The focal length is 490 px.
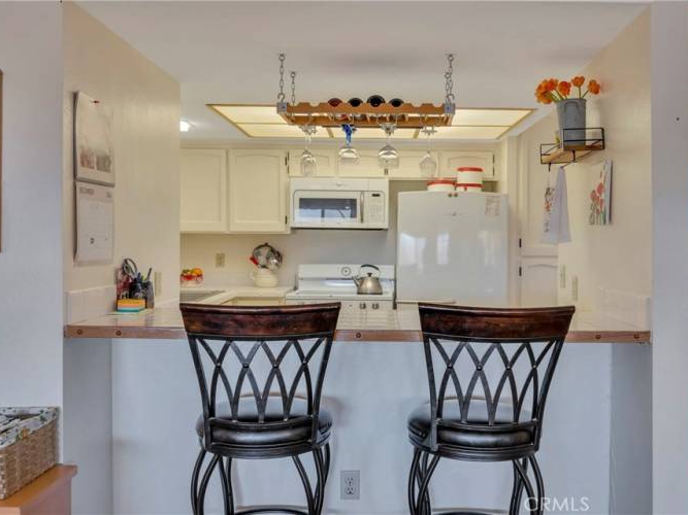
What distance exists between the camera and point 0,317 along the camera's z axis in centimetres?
167

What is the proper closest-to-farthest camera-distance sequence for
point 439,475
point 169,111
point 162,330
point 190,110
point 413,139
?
point 162,330 < point 439,475 < point 169,111 < point 190,110 < point 413,139

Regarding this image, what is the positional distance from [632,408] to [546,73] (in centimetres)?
150

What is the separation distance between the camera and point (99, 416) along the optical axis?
1.86 meters

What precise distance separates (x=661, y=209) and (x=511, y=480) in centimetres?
114

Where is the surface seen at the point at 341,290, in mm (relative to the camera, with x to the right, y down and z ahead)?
(-15, 262, 3850)

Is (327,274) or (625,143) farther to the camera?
(327,274)

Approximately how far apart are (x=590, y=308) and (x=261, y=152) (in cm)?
259

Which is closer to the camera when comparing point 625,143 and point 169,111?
point 625,143

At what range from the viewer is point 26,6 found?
1638mm

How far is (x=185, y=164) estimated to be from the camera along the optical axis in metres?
3.80

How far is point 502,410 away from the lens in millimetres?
1557

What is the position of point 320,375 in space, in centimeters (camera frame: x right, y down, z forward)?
(-7, 33, 139)

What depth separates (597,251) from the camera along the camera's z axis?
205 centimetres

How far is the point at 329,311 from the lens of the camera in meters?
1.37

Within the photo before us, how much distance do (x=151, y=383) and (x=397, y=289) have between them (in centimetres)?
184

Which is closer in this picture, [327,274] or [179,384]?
[179,384]

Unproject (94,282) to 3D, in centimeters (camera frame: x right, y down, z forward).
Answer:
(-92, 9, 183)

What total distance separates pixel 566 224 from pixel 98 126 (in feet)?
6.43

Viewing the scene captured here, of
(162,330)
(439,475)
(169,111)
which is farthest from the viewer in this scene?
(169,111)

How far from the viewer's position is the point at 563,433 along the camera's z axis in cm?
190

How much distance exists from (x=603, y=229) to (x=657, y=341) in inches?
21.3

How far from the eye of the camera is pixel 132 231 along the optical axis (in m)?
2.11
